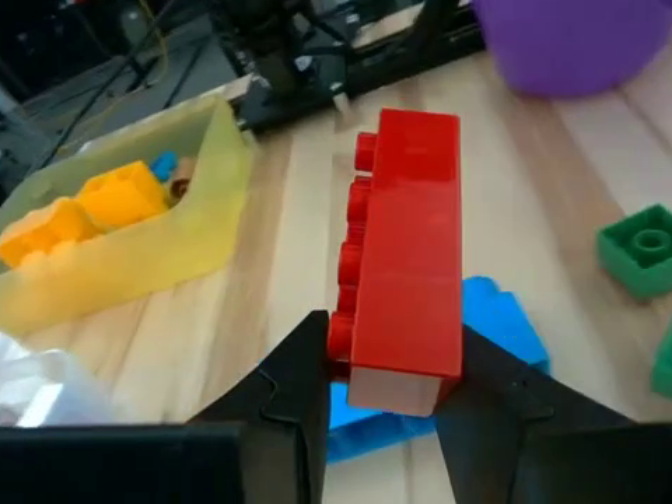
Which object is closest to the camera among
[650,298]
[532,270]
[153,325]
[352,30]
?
[650,298]

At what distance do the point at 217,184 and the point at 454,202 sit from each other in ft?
0.972

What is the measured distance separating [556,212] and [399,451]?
0.162 meters

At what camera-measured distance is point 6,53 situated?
453.8 centimetres

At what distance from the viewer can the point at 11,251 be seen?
1.311 feet

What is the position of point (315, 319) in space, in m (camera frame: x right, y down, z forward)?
(-0.004, 0.015, 0.100)

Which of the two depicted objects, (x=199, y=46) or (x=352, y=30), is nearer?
(x=352, y=30)

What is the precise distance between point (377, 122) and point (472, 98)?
0.279 ft

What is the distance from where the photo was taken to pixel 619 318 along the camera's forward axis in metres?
0.205

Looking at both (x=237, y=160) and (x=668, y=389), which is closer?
(x=668, y=389)

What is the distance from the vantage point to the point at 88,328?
0.370 metres

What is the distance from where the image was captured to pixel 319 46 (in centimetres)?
45.6

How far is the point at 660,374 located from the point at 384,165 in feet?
0.483

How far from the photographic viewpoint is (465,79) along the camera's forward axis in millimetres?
404

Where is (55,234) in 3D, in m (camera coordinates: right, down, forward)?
(-0.246, -0.015, 0.396)

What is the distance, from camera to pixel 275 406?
0.203 ft

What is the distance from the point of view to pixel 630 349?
0.194 metres

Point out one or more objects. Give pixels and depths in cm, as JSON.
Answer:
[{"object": "red brick", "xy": [408, 252], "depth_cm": 9.0}]
